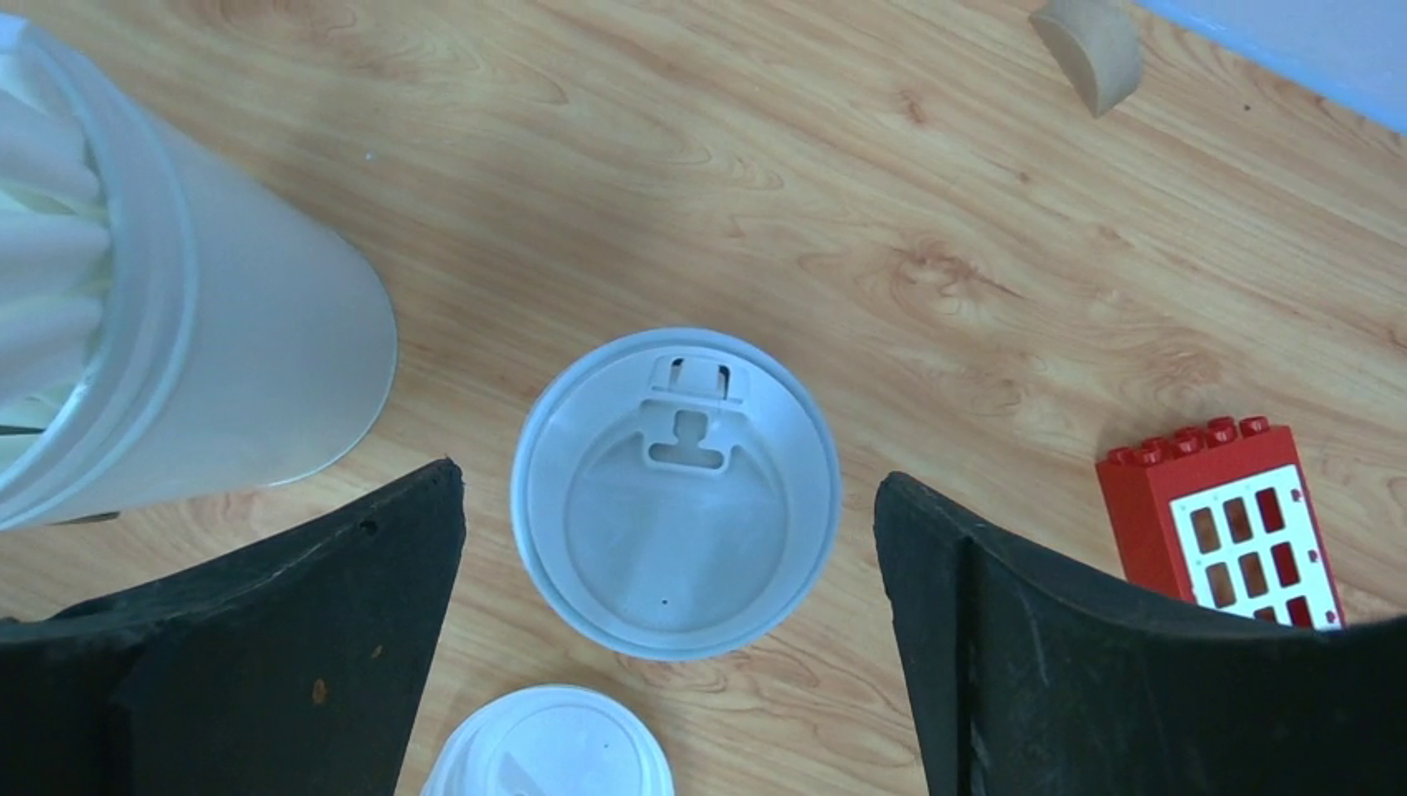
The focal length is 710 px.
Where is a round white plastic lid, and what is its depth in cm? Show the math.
Location: (555, 742)
Endpoints: (448, 740), (656, 740)
Size in pixels = 656 − 448 = 208 px
Actual size ≈ 7.7 cm
Depth = focal length × actual size ÷ size in pixels = 710 × 7.7 ÷ 208 = 26.3 cm
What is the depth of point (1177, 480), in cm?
27.3
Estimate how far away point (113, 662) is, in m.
0.06
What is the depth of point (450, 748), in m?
0.26
